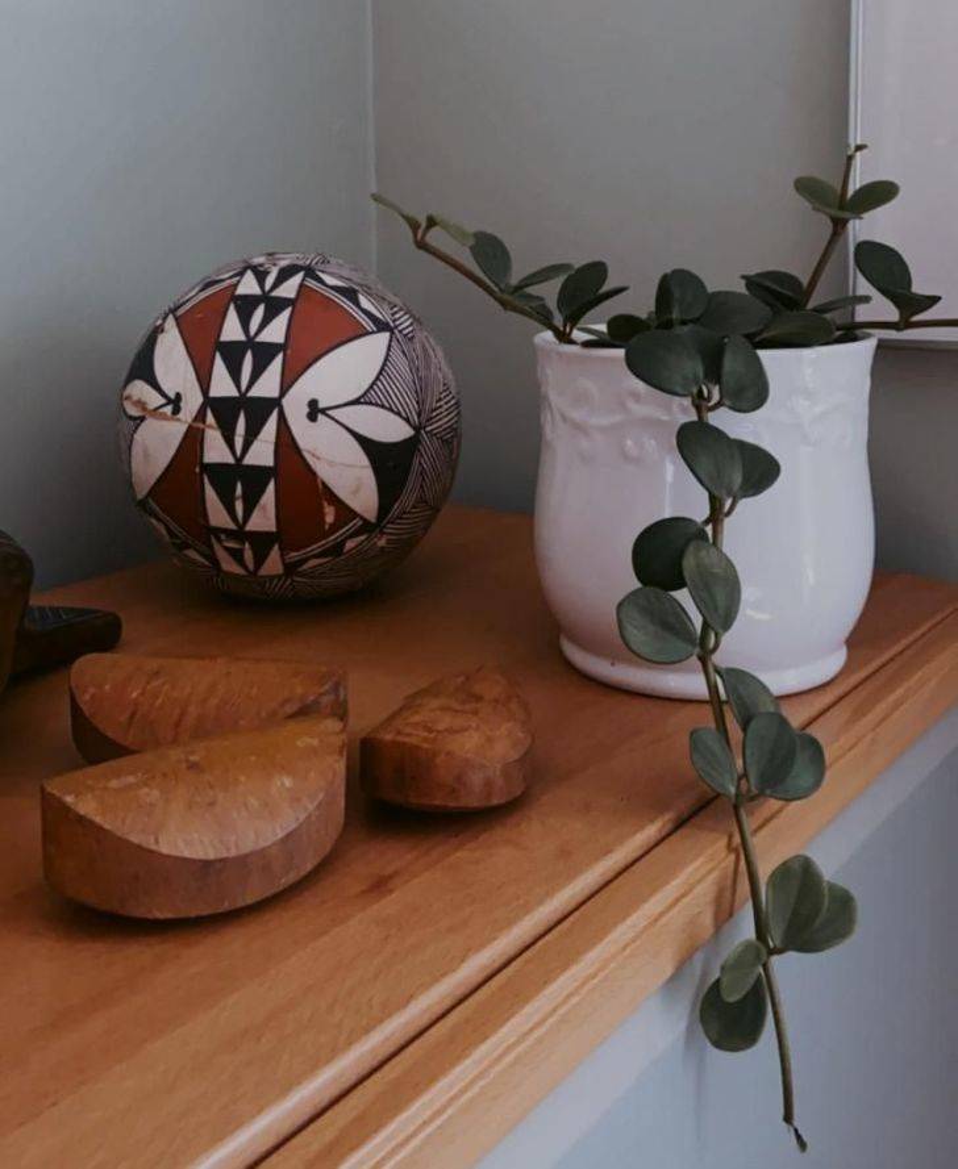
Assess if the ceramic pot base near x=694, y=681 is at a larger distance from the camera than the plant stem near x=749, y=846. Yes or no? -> Yes.
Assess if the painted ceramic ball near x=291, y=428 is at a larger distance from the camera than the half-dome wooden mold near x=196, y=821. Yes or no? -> Yes.
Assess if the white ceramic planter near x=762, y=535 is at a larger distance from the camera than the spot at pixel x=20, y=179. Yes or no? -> No.
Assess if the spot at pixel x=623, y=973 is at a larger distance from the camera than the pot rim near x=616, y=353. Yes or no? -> No.
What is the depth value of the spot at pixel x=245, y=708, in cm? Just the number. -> 76.0
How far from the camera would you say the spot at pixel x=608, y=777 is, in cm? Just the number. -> 77.7
